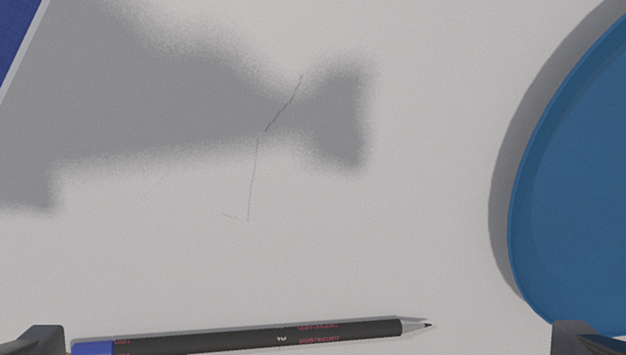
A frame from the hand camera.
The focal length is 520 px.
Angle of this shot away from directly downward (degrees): 30
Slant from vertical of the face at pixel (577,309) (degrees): 66
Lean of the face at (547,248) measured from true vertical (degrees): 90
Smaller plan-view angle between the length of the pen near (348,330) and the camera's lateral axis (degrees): 8
